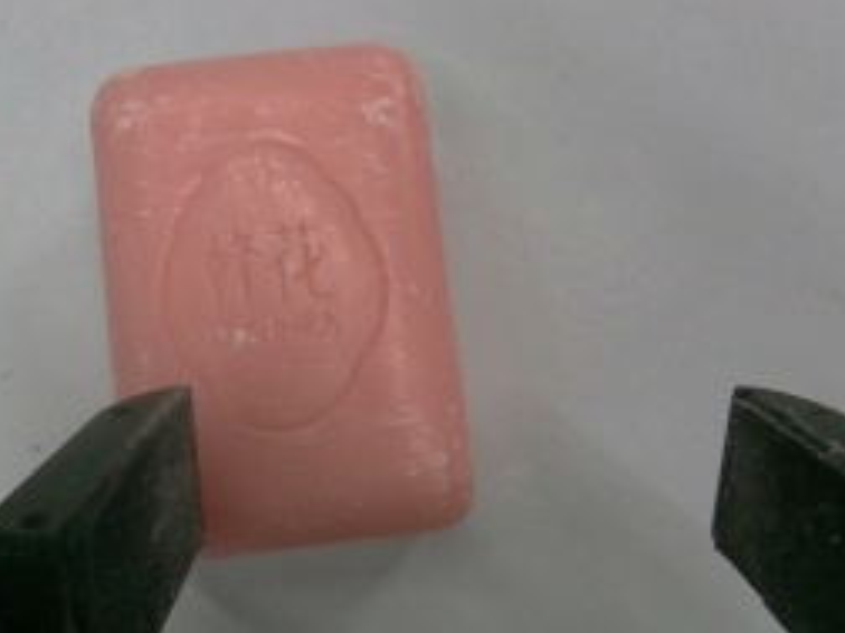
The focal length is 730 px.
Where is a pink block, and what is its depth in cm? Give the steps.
Position in the image: (279, 303)
Edge pixels: (250, 59), (307, 541)
Size in pixels = √((307 − 250)² + (541 − 59)²) = 485 px
Real size ≈ 7.0 cm
Distance from the camera = focal length × real size / size in pixels = 730 × 7.0 / 485 = 10.5 cm
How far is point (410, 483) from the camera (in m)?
0.102
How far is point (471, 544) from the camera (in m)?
0.130
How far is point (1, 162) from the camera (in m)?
0.134
